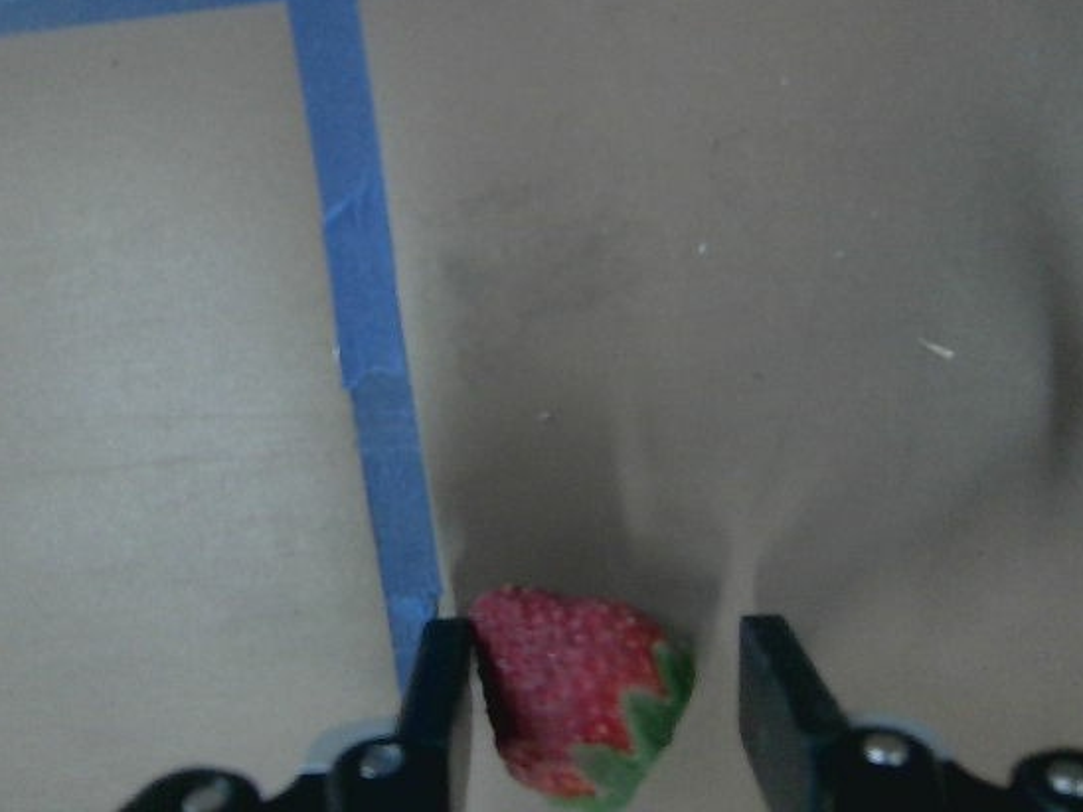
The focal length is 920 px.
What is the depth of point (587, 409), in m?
0.15
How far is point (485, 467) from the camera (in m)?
0.15
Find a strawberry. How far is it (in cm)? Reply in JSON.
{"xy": [585, 682], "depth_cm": 13.7}
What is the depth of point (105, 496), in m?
0.15
